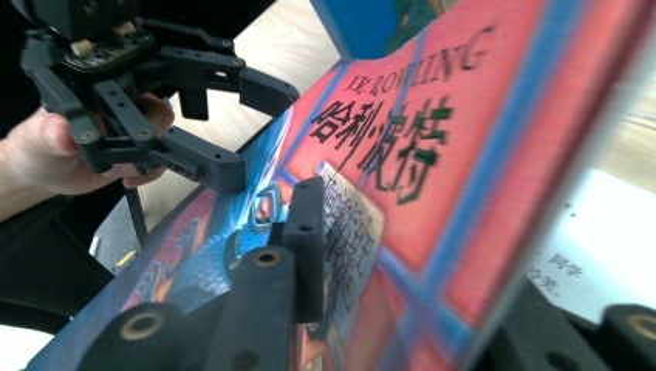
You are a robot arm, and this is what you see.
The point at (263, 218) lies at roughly 0.147 m from the camera.
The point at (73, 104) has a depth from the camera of 0.154 m.
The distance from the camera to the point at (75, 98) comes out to 0.156 m.
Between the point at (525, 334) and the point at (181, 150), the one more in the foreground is the point at (525, 334).
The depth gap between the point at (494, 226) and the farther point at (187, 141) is 0.100 m.
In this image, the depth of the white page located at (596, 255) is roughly 0.144 m.
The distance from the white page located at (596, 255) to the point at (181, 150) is 0.189 m.
